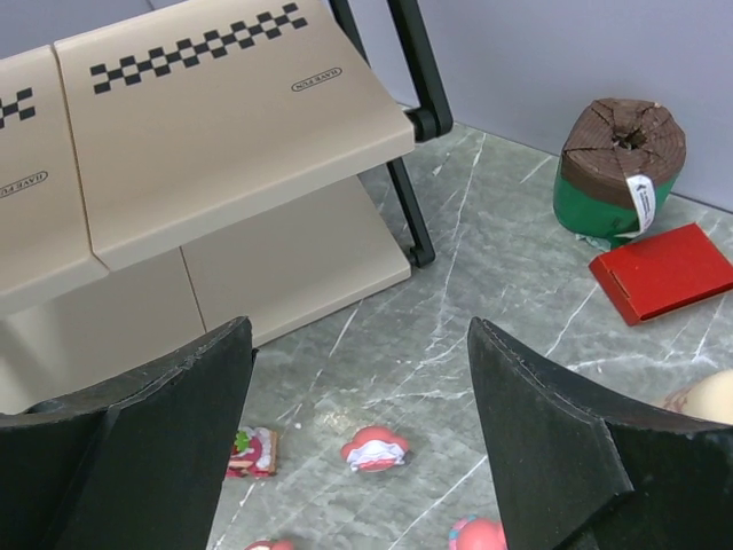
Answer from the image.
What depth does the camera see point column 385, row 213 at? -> 0.565 m.
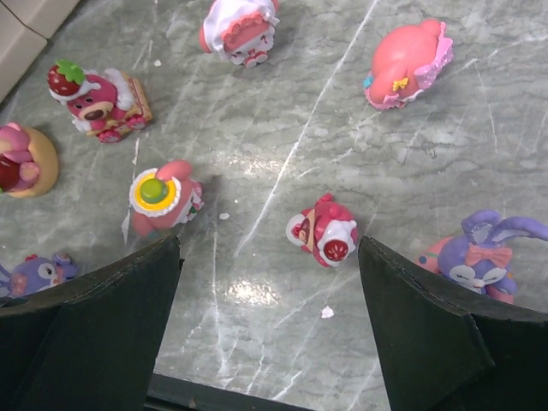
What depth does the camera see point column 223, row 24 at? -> 0.212 m.
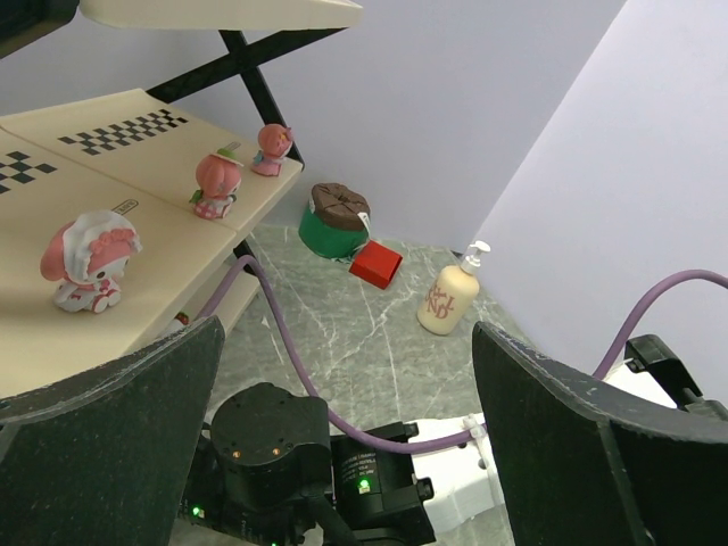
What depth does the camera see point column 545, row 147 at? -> 1.031 m.
